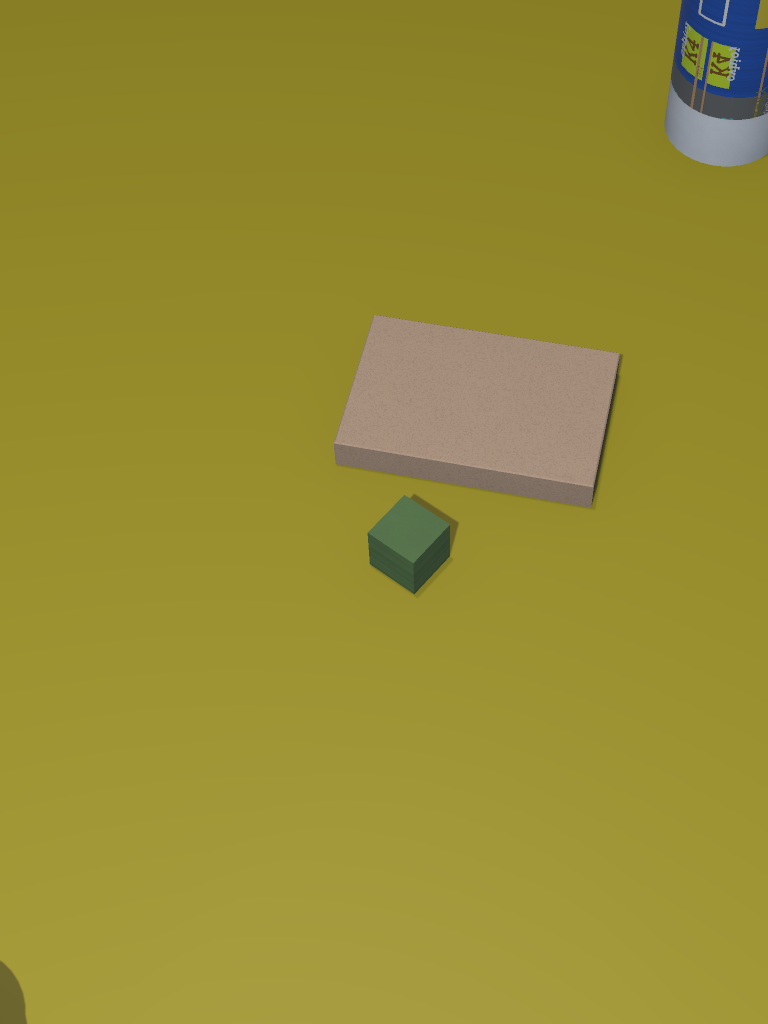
Camera distance of the box @ 479,410? Tell me briefly.
Answer: The box @ 479,410 has a depth from the camera of 0.940 meters.
Quick check: how far is the cube @ 409,544 from the box @ 479,410? Tell me briefly.
Answer: The direct distance between the cube @ 409,544 and the box @ 479,410 works out to 0.106 meters.
If I'm looking through this camera, how far away is the cube @ 409,544? Tell me briefly.
Answer: In camera coordinates, the cube @ 409,544 has a depth of 0.878 meters.
I'd like the distance from the camera to the surface at 725,70. Tell me briefly.
Answer: The distance between the lens and the surface at 725,70 is 1.011 meters.
What's the distance to the surface at 346,1001 from the camera position? Tell me briefly.
Answer: In this image, the depth of the surface at 346,1001 is roughly 0.772 meters.
